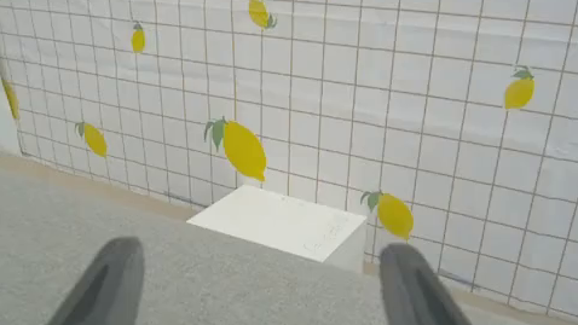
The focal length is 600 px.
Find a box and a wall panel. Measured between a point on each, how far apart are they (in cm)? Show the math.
Box: pixel (282, 225), depth ≈ 85.4 cm
Wall panel: pixel (433, 12), depth ≈ 71.2 cm
Gap in the image plane ≈ 31.1 cm
Depth gap = 85.4 − 71.2 = 14.2 cm
Straight-line distance = √(gap in the image plane² + depth gap²) = √(31.1² + 14.2²) = 34.2 cm
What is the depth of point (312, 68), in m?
0.83
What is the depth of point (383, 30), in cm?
75.4
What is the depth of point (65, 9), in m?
1.04
